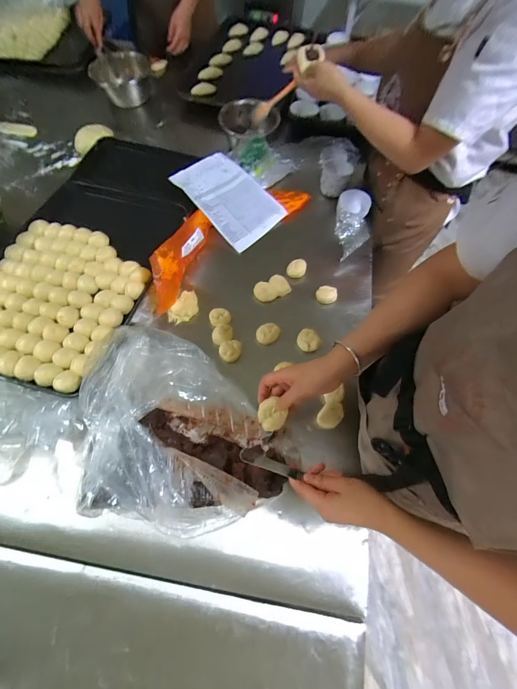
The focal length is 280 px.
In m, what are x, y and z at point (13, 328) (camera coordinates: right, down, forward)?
(-0.552, -0.037, 0.628)

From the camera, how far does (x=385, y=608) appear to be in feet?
3.71

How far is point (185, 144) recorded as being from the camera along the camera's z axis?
1.24 meters

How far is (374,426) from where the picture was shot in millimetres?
439

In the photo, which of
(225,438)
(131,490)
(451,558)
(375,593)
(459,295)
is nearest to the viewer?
(451,558)

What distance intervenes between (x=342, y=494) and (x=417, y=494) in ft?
0.39

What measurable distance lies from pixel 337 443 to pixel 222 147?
1.36m

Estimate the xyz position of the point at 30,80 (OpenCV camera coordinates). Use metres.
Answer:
(-0.881, -1.020, 1.078)

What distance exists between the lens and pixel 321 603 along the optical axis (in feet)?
1.65

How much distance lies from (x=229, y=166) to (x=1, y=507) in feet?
3.35

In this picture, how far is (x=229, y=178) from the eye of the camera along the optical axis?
0.87m

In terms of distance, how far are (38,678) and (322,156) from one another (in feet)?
4.41

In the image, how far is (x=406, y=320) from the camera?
1.391ft

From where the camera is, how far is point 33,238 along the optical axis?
0.73 meters

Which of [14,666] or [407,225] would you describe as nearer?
[14,666]

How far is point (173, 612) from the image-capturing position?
49.6cm

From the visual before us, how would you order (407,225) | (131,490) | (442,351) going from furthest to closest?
(407,225)
(131,490)
(442,351)

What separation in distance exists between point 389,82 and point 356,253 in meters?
0.40

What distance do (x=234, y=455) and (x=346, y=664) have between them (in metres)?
0.38

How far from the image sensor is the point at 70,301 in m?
0.66

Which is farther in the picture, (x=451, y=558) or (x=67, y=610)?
(x=67, y=610)

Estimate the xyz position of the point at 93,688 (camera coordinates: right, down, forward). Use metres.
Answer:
(-0.265, 0.553, 0.448)
